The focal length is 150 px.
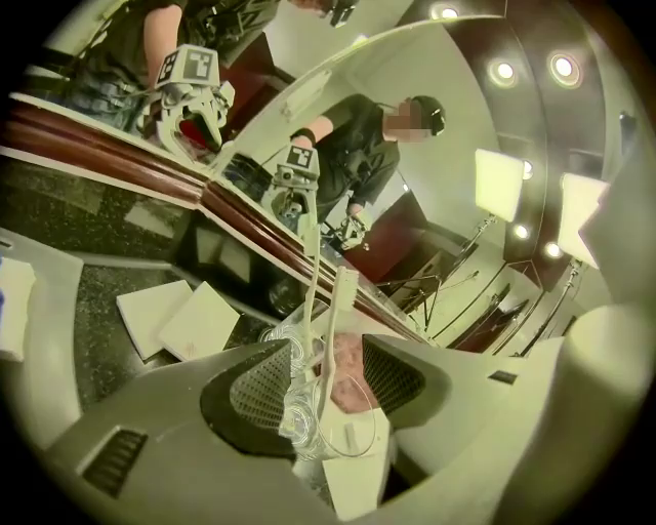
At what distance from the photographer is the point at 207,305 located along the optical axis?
5.76 inches

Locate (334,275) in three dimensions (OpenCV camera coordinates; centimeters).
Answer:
(1.6, 2.2, 22.8)

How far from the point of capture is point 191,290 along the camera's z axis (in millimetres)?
152

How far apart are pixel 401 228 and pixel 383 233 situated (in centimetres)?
26.8

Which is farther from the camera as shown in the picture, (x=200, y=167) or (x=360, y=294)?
(x=360, y=294)

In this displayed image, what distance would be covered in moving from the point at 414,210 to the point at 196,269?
218.1cm

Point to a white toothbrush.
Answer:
(330, 346)

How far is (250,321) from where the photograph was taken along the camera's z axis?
8.20 inches

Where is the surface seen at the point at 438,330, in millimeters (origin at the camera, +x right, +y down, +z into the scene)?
(1086, 667, 1202)

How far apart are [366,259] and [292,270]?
1.838m

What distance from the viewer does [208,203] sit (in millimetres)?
137

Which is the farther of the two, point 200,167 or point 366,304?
point 366,304

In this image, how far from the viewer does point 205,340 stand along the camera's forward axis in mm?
124

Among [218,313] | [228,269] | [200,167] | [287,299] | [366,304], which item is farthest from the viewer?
[366,304]

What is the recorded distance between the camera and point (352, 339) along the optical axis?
301 millimetres

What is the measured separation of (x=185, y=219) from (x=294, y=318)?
17.3 centimetres

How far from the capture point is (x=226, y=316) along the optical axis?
0.530 ft

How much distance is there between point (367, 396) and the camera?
0.682ft
